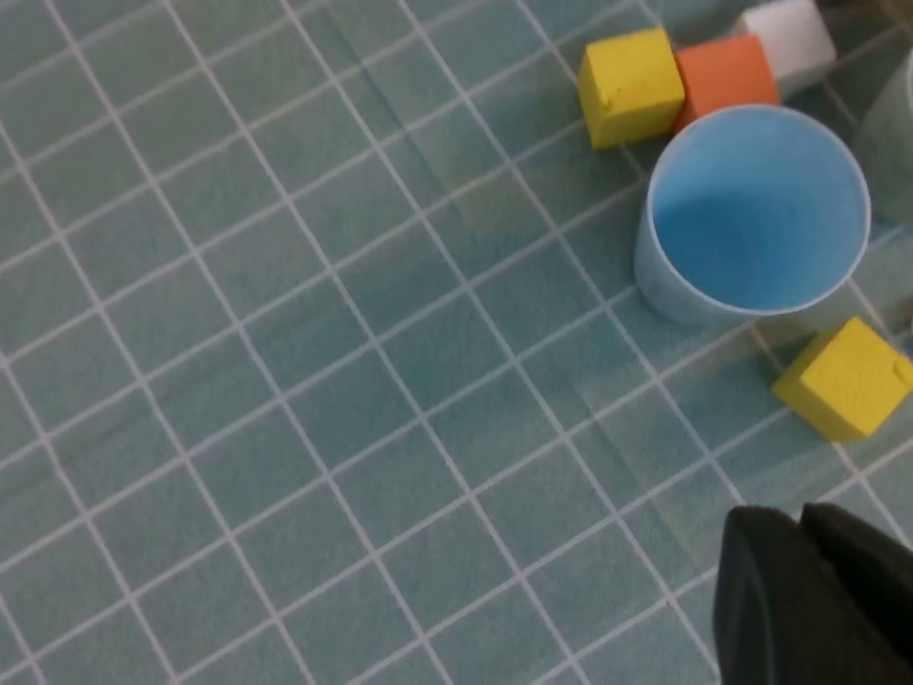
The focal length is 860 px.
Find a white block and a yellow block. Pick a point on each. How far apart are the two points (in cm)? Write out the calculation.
White block: pixel (791, 29), depth: about 38.1 cm
Yellow block: pixel (850, 378), depth: about 34.1 cm
Gap in the image plane: about 15.1 cm
Depth gap = 38.1 - 34.1 = 4.0 cm
Straight-line distance = sqrt(gap in the image plane^2 + depth gap^2) = sqrt(15.1^2 + 4.0^2) = 15.6 cm
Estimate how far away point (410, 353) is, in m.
0.39
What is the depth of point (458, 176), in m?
0.40
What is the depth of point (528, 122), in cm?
40.6
